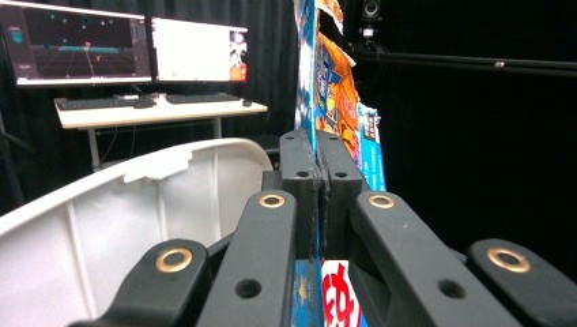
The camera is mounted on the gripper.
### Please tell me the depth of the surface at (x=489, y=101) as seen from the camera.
Maybe 39.9 inches.

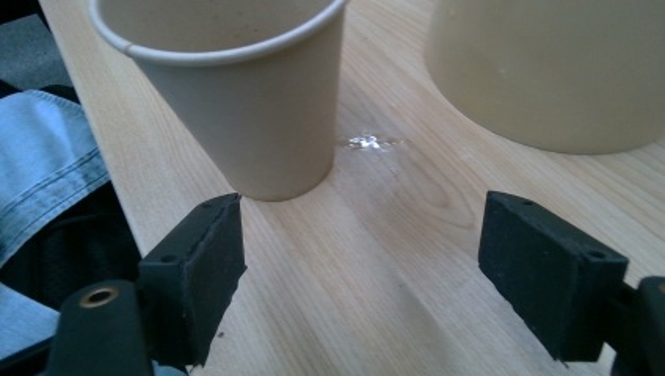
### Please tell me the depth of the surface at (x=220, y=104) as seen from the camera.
Maybe 3.7 inches.

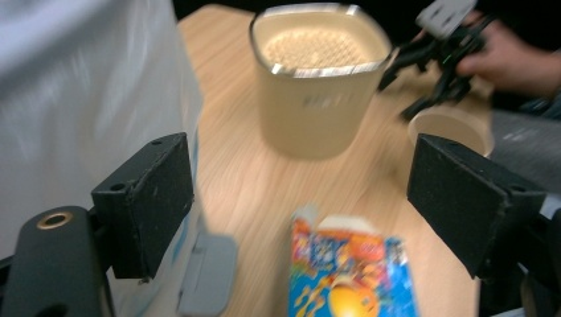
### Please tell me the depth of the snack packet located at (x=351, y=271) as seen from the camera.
Maybe 9.8 inches.

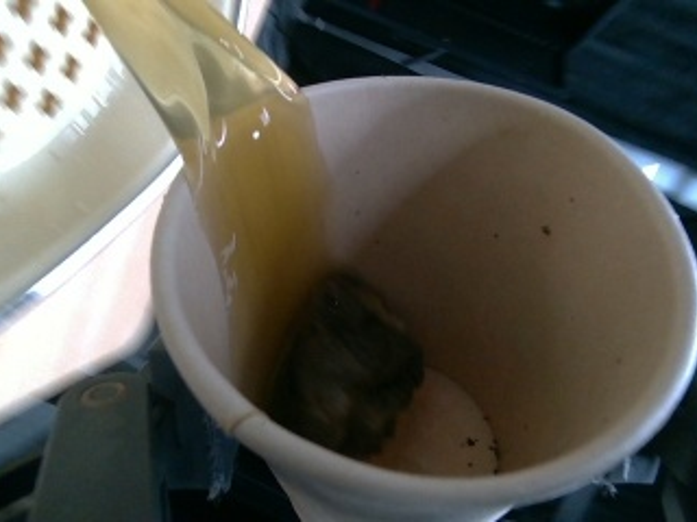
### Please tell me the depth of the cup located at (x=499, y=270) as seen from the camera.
Maybe 4.5 inches.

